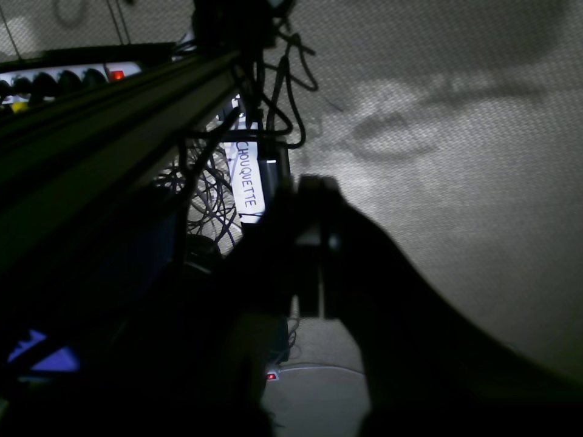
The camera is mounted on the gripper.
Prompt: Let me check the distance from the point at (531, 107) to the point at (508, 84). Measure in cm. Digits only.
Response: 7.0

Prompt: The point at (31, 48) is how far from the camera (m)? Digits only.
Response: 0.703

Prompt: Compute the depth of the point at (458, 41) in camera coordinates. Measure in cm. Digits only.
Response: 58.4

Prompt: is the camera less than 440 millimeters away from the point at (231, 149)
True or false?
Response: False

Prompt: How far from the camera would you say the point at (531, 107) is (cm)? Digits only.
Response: 62.0

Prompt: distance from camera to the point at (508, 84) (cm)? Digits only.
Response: 60.6

